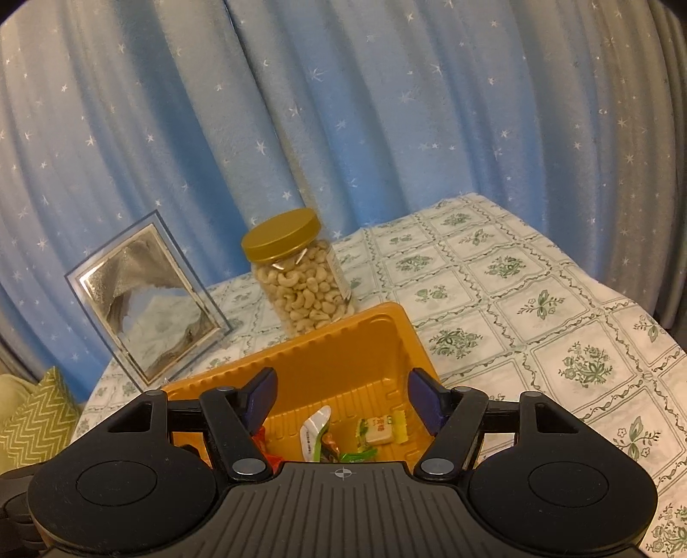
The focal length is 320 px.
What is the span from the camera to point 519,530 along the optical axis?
1.41 inches

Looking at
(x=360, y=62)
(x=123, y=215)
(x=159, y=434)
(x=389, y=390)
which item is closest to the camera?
(x=159, y=434)

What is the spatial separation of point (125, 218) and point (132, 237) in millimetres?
299

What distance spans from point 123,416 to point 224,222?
0.655 m

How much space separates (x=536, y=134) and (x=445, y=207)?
13.31 inches

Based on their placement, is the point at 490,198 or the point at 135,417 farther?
the point at 490,198

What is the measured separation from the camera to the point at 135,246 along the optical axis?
0.385 meters

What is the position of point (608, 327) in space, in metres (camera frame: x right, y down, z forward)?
(0.254, 0.029, 0.228)

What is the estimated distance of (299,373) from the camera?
0.289 m

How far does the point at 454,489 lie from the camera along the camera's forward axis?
0.050 m

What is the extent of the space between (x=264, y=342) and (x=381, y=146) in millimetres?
440

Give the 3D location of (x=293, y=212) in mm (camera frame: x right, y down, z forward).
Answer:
(-59, -103, 379)

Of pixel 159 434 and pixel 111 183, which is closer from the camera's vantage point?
pixel 159 434

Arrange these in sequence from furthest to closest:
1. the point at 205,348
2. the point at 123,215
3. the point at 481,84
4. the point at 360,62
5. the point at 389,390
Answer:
the point at 123,215 > the point at 481,84 > the point at 360,62 > the point at 205,348 > the point at 389,390

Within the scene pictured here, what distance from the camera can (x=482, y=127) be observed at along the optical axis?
58.5 centimetres

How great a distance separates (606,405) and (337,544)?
262 mm

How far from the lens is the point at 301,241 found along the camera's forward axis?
0.333 m

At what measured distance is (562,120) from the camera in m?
0.505

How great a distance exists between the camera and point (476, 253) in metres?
0.409

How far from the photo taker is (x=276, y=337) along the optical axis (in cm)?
42.5

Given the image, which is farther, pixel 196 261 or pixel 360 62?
pixel 196 261

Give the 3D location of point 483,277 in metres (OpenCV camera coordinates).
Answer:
(0.170, -0.023, 0.362)

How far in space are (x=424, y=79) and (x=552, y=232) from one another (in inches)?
20.83
